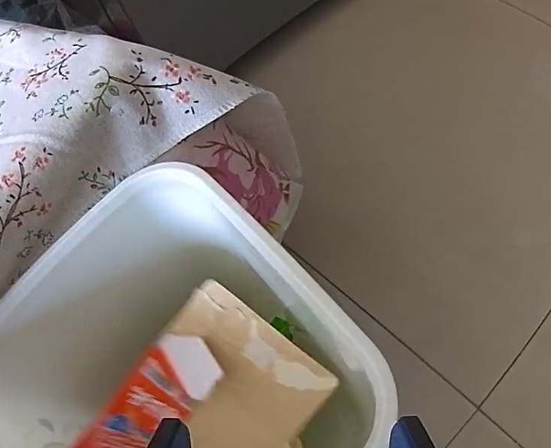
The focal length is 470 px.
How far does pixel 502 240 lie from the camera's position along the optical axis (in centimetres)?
49.0

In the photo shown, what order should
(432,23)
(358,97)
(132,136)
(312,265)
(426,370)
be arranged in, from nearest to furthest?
1. (132,136)
2. (426,370)
3. (312,265)
4. (358,97)
5. (432,23)

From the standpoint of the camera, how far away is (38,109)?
0.274 m

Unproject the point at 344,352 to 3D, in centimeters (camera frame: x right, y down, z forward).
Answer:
(3.4, 6.2, 21.9)

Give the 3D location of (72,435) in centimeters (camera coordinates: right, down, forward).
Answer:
(-16.6, 16.2, 31.9)

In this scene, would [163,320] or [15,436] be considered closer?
[15,436]

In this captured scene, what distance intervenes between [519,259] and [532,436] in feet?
0.646

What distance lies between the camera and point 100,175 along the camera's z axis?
294 millimetres

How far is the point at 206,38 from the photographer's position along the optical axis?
1.898 feet

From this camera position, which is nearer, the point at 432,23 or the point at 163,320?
the point at 163,320

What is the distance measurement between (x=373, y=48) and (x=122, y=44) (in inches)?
18.84

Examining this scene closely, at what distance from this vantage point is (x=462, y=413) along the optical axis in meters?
0.413

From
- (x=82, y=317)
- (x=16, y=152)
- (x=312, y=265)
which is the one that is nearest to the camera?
(x=16, y=152)

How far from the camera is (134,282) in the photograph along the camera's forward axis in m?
0.338

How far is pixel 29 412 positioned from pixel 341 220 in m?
0.389

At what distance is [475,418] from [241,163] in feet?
1.095

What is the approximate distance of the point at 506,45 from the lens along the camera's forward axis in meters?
0.633

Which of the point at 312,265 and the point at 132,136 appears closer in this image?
the point at 132,136

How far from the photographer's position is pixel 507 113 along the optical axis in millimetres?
572

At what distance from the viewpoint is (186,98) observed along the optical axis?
0.299m

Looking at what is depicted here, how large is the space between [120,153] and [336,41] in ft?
1.653

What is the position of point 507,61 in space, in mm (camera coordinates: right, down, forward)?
(343, -261, 616)

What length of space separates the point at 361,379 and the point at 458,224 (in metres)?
0.354
